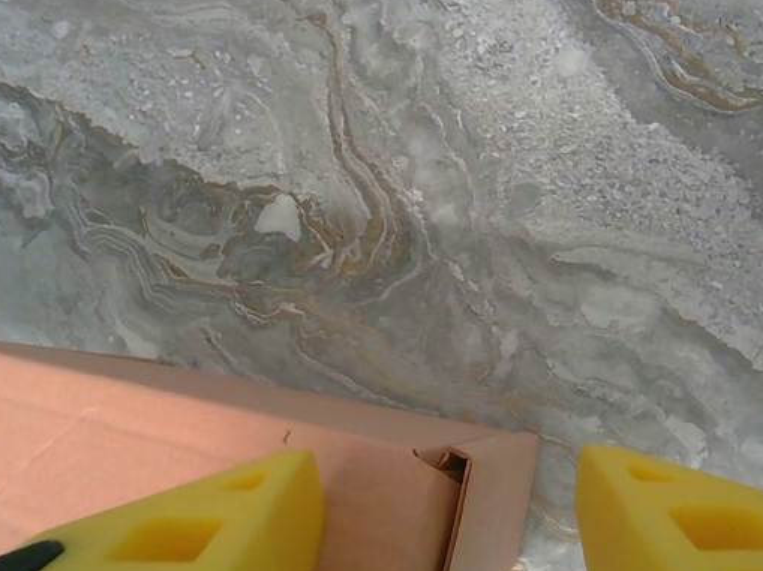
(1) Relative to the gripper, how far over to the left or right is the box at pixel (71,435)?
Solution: Left by 7.2 centimeters.
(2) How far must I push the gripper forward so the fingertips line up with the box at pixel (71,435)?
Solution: About 1.7 centimeters.
